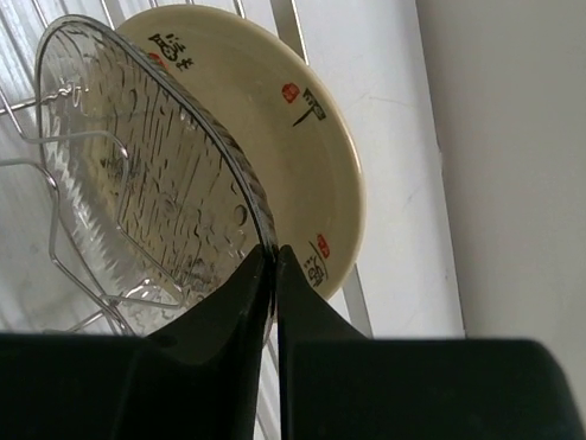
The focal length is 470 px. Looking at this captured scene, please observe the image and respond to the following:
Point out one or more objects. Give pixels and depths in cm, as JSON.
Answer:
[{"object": "tan plate", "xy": [269, 114], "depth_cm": 18.8}]

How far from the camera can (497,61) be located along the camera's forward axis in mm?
426

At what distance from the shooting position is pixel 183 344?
2.86 inches

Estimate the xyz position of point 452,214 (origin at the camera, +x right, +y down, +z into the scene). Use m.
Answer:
(0.186, -0.007, 0.543)

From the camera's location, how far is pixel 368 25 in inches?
15.62

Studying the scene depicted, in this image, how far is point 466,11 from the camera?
0.422 meters

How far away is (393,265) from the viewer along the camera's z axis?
468 mm

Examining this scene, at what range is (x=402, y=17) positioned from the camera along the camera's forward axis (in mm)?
430

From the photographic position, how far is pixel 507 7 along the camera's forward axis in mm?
397

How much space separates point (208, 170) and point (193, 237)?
0.096ft

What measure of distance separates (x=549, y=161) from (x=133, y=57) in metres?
0.410

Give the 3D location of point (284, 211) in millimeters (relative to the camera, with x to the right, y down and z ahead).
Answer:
(-4, -4, 205)

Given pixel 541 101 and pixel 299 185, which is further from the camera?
pixel 541 101

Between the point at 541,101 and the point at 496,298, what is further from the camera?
the point at 496,298

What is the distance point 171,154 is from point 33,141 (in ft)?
0.276

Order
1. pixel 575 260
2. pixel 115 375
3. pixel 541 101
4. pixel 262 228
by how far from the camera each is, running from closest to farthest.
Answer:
pixel 115 375 → pixel 262 228 → pixel 541 101 → pixel 575 260

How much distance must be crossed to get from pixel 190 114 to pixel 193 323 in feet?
0.286

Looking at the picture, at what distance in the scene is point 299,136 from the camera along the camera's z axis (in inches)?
7.28
